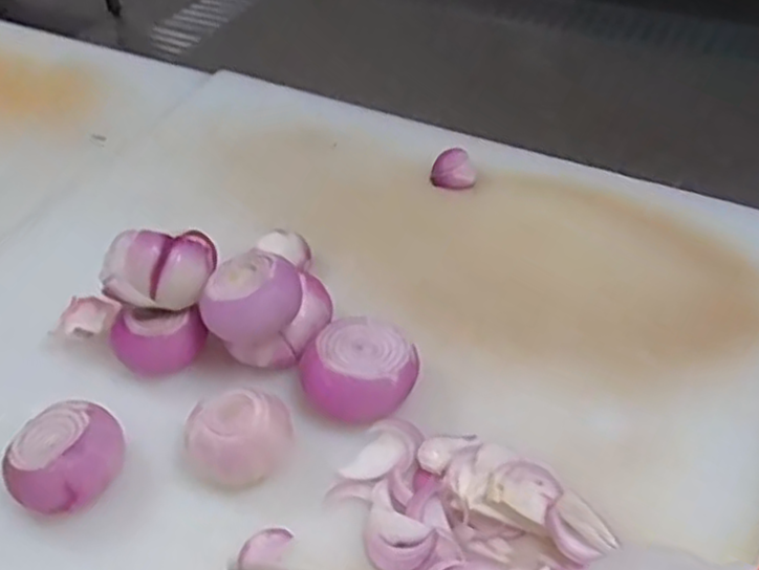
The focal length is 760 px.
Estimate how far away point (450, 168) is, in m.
0.860
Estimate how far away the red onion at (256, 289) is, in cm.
64.7
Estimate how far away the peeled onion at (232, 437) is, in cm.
60.1
